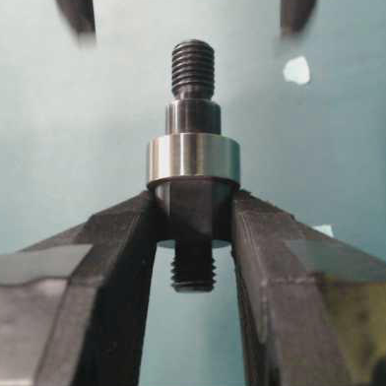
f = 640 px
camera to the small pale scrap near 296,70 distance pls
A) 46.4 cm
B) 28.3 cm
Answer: B
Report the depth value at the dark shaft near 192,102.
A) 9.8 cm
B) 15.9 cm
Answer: B
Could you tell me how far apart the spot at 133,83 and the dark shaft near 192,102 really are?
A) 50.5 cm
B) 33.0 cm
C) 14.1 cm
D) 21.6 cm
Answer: C
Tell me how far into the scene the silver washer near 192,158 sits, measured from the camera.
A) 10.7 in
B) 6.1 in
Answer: B
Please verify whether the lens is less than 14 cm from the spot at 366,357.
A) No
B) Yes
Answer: B
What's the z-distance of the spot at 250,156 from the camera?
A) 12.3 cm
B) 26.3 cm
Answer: B
